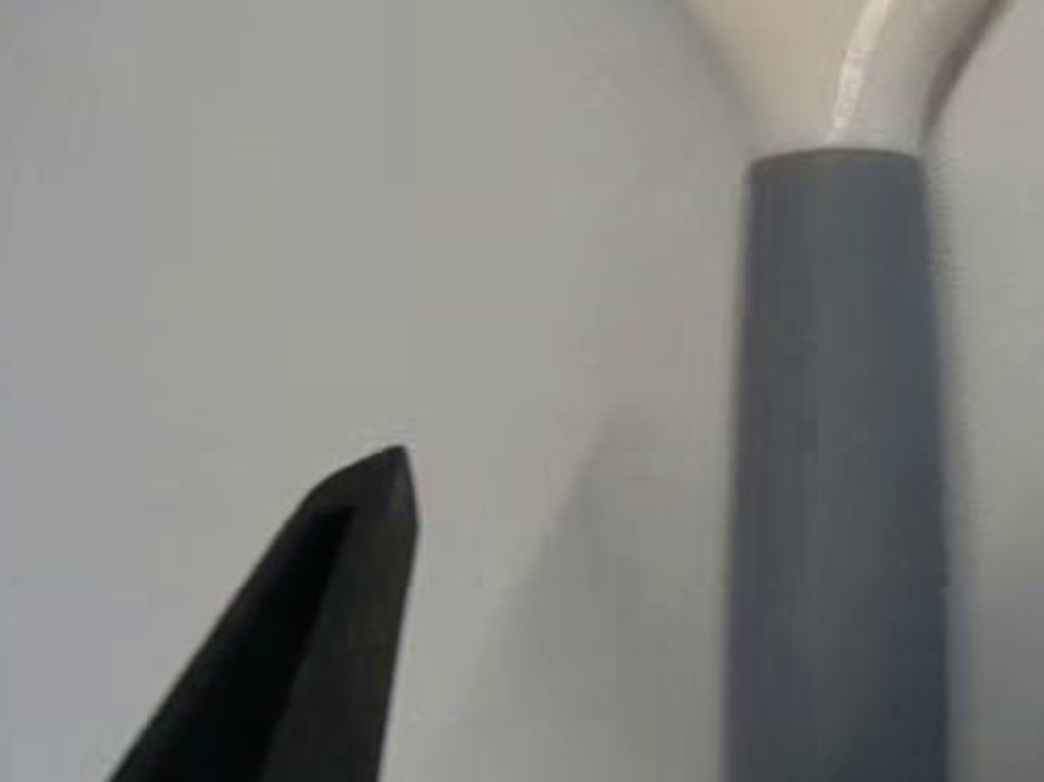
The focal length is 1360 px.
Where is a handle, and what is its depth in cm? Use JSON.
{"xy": [837, 502], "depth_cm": 13.6}
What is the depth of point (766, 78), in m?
0.147
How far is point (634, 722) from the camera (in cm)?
16.5
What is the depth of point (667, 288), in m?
0.156
